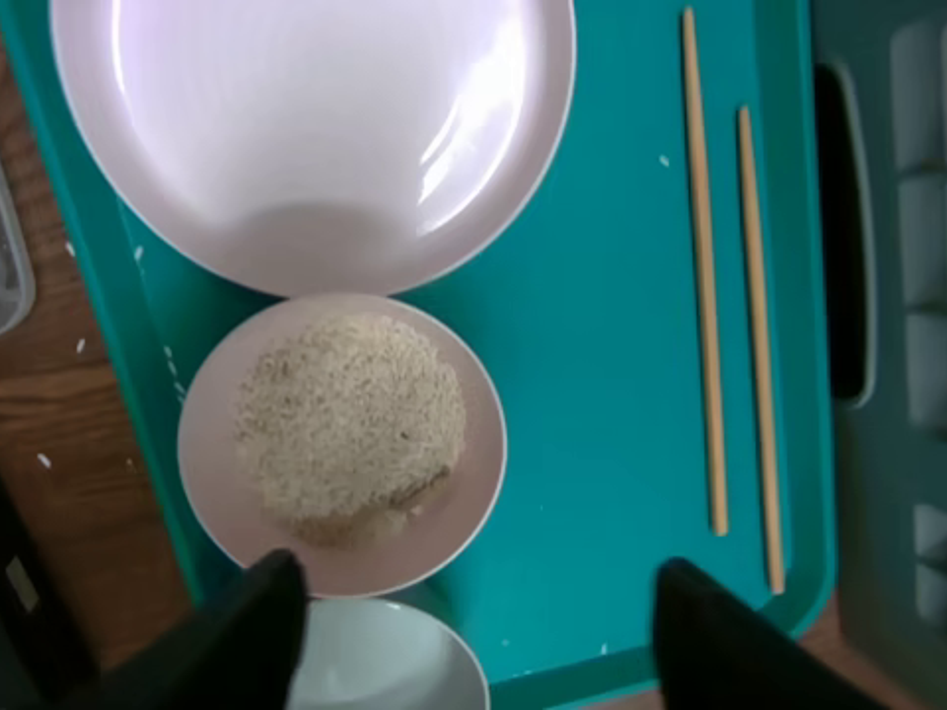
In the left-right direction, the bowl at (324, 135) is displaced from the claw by 6.2 centimeters left.
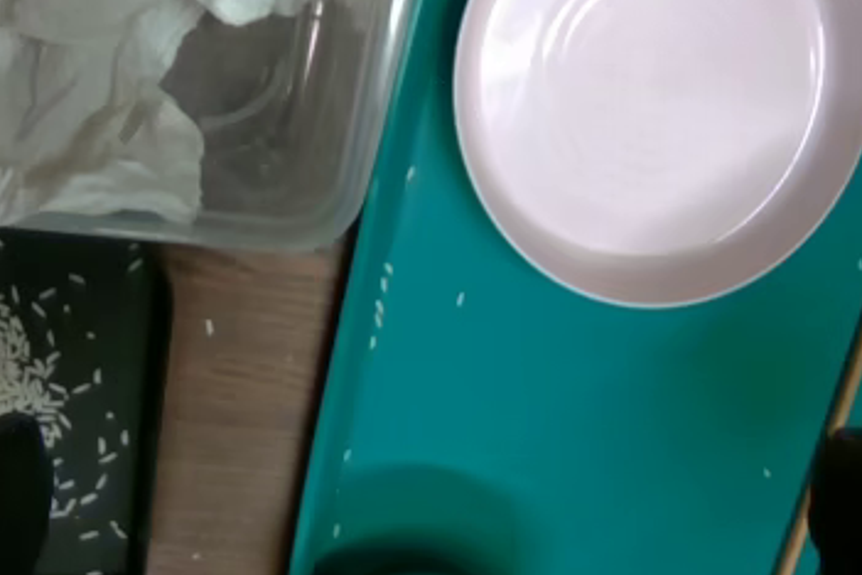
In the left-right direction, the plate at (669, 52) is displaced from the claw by 9.8 centimeters right.
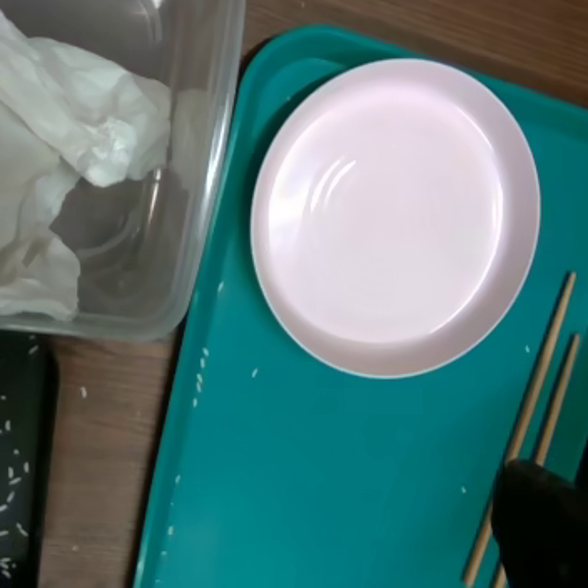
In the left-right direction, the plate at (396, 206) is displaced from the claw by 9.8 centimeters right.
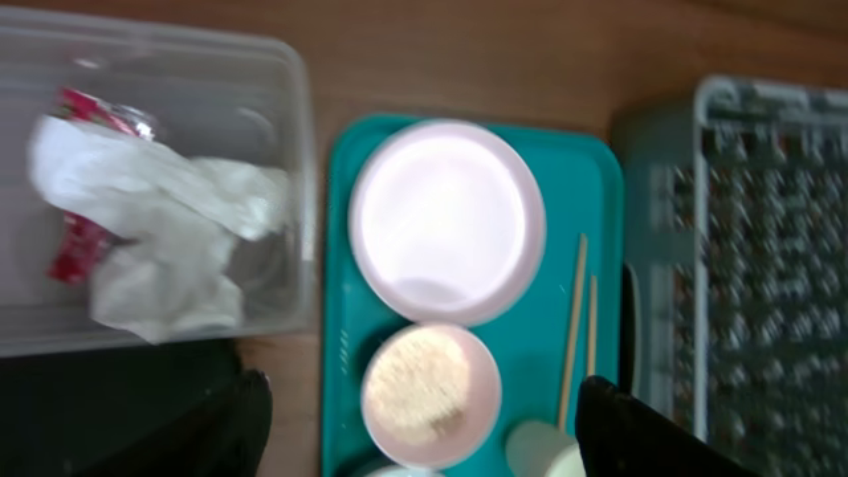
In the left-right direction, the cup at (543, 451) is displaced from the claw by 10.5 centimeters right.
